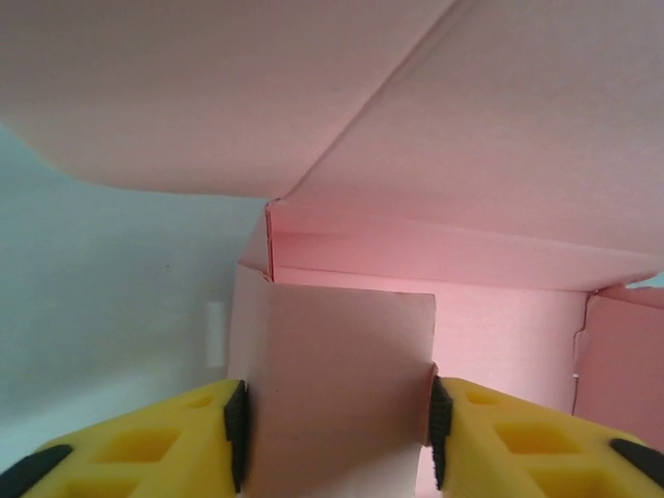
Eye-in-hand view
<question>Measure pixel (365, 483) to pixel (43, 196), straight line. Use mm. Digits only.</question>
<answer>112</answer>
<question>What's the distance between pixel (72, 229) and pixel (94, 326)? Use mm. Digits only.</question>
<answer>28</answer>
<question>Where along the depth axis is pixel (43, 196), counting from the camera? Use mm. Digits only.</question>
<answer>111</answer>
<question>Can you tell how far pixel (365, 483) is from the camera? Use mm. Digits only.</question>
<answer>92</answer>
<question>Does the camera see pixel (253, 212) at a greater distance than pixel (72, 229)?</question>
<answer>Yep</answer>
